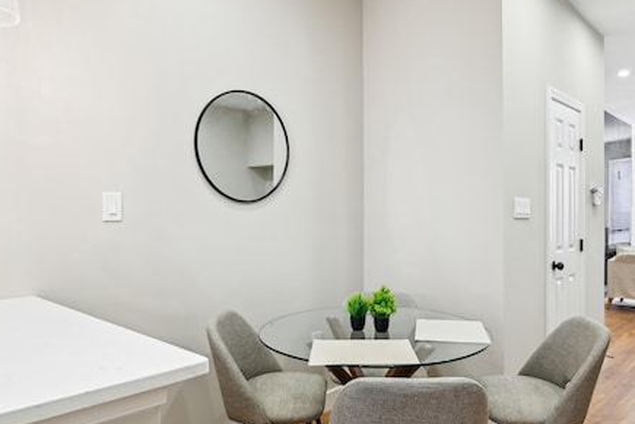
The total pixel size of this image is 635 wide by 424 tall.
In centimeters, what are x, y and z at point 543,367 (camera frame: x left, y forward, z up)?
(-107, 209, -73)

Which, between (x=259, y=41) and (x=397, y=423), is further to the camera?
(x=259, y=41)

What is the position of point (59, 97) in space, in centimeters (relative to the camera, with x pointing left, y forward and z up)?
(104, 207, 46)

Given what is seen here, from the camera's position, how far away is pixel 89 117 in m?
2.14

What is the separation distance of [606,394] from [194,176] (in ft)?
10.4

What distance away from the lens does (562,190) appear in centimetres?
323

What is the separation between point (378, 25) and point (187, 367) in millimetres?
2840

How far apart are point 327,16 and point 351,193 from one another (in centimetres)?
113

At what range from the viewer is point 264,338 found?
2061mm

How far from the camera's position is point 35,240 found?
1984 mm

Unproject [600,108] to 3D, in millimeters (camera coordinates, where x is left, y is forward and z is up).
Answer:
(-2424, 3911, 877)

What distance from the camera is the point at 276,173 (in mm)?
2799

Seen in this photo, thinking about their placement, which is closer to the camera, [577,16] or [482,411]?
[482,411]

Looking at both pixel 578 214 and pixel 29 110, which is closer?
pixel 29 110

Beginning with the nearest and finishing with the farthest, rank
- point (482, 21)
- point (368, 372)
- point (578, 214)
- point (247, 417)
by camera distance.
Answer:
point (247, 417) < point (368, 372) < point (482, 21) < point (578, 214)

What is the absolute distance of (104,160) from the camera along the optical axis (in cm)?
218

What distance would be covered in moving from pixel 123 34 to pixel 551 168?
2.58 m

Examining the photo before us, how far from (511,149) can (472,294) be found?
86cm

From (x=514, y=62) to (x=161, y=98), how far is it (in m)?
1.92

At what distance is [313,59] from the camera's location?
120 inches

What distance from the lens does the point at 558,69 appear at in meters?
3.22

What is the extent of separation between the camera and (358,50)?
3.32 meters

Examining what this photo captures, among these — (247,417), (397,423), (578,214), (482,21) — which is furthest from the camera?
(578,214)
